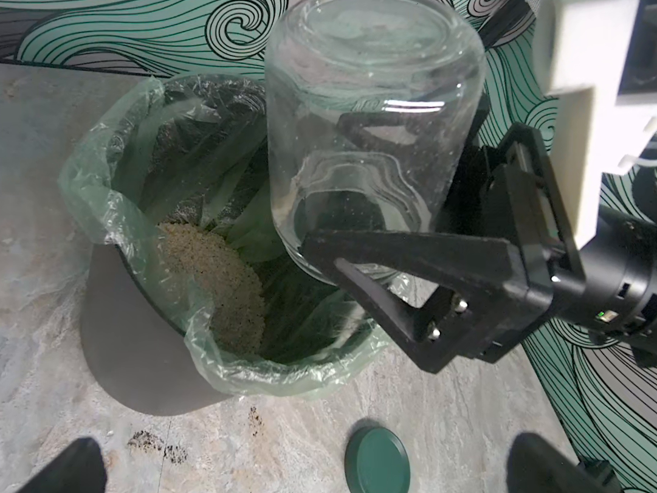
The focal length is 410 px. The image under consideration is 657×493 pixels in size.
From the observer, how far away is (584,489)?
0.081 m

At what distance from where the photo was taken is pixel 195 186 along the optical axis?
1.094 feet

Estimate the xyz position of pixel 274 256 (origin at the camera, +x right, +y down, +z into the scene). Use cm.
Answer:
(-5.6, 0.8, 40.9)

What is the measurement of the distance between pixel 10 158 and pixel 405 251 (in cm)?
44.9

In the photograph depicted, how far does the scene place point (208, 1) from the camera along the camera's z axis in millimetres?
510

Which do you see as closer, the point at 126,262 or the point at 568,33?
the point at 568,33

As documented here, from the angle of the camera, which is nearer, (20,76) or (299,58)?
(299,58)

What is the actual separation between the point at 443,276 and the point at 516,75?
75.4 centimetres

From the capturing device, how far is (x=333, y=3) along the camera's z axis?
0.158m

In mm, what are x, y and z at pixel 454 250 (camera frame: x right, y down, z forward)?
(47, 1, 159)

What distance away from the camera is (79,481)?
83 millimetres

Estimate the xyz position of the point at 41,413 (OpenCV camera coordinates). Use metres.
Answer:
(-0.249, 0.134, 0.349)

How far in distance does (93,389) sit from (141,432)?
58mm

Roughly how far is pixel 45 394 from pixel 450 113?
0.398m

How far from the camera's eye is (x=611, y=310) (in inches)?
7.69

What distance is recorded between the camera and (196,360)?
0.200 m

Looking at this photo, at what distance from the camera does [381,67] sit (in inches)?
5.52

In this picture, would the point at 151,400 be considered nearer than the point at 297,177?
No

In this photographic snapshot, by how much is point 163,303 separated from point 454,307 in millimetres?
137

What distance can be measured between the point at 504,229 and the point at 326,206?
73mm

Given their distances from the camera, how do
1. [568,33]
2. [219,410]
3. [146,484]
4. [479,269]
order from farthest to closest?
[219,410] > [146,484] > [479,269] > [568,33]

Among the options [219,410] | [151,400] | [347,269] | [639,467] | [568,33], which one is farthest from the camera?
[639,467]

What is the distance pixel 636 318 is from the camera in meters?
0.197
